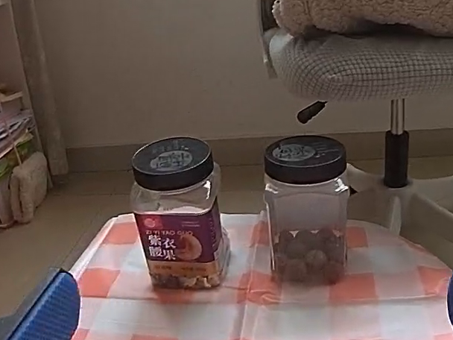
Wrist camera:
> in the image, relative to the purple label at <181, 224>, is the grey office chair at <384, 53> left or right?
right
> Should the purple label at <181, 224> go down or up in the frame in order to reach the grey office chair at <384, 53>?
up
